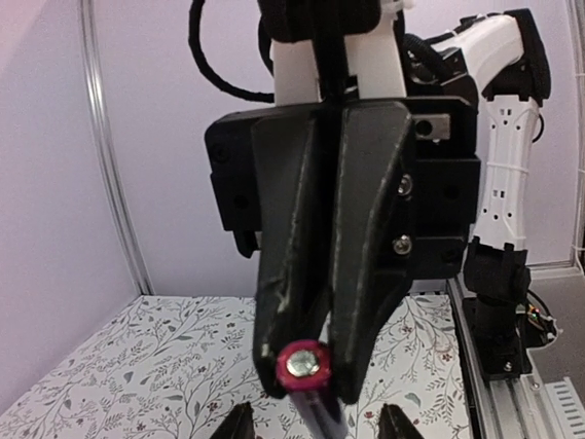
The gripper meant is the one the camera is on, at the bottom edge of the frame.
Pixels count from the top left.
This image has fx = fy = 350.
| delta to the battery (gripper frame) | 0.2cm to the left, then 4.1cm up, then 1.9cm back |
